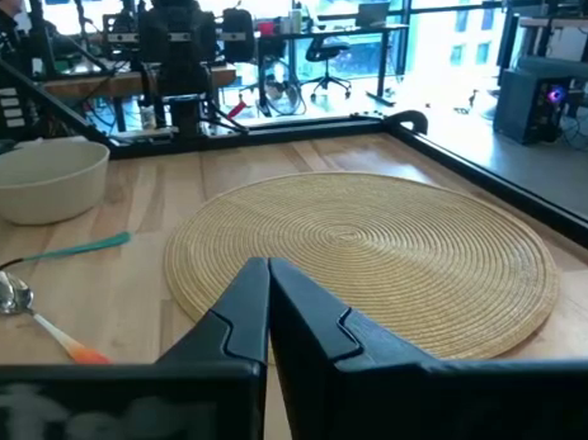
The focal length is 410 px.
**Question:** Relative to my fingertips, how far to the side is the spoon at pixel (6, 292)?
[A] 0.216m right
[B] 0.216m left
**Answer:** B

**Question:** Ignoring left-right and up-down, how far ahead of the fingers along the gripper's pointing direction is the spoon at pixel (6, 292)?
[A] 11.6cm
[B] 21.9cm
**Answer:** B

